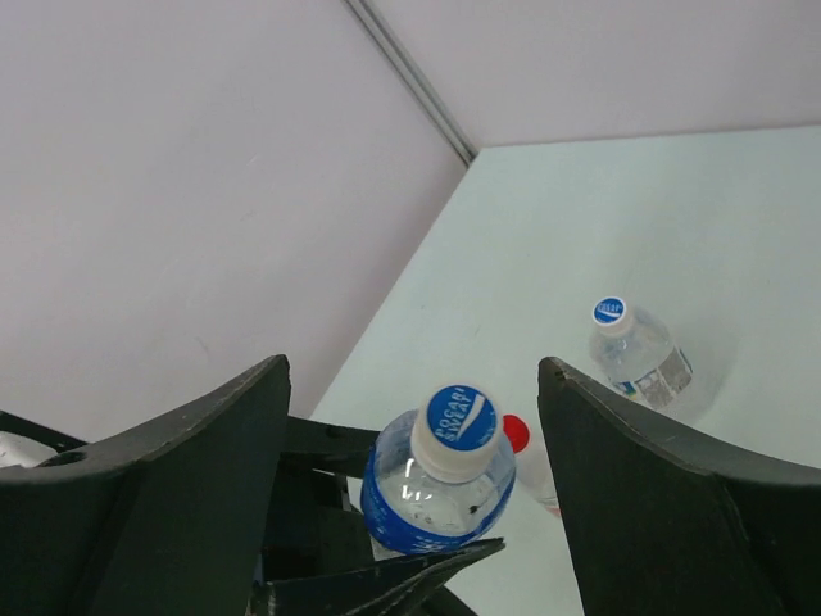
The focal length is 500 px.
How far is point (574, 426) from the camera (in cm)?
11.5
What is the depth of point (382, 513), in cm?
20.6
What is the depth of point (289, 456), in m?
0.256
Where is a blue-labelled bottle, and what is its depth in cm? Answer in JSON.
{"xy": [440, 474], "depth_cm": 18.4}
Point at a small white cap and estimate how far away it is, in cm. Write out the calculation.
Pixel: (457, 429)
Opposite edges: (430, 474), (482, 395)
Span in pixels = √((482 - 430)² + (474 - 395)²) = 95 px
True span ≈ 3.6 cm
Distance = focal length × true span / span in pixels = 500 × 3.6 / 95 = 18.9 cm
